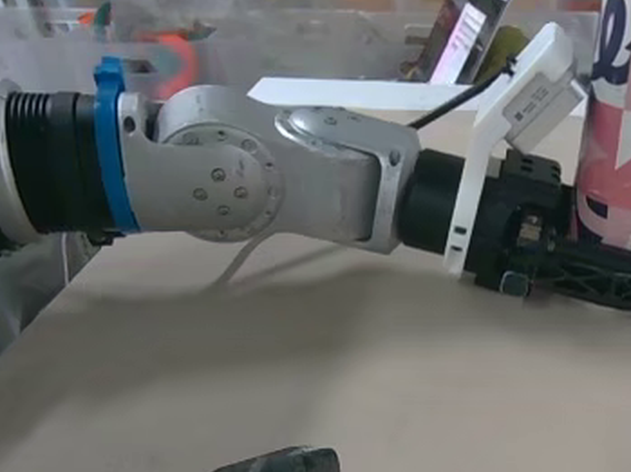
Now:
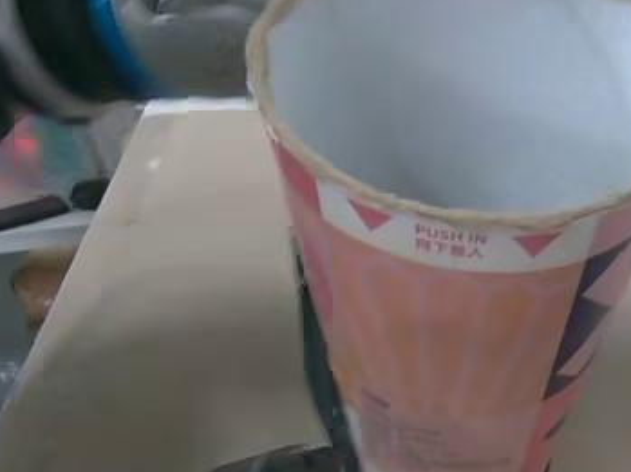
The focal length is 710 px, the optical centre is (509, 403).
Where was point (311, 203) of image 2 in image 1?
moved
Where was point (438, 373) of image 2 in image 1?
moved
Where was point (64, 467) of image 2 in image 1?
out of view
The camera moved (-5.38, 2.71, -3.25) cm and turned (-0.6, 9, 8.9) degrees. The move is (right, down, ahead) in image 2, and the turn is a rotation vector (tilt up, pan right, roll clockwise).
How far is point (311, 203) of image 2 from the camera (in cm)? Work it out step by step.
Same point in image 1: it moved, so can't triangulate
Depth by eye ≈ 10.7 cm
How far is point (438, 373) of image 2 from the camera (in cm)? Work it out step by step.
Same point in image 1: it moved, so can't triangulate
Depth by eye ≈ 13.1 cm
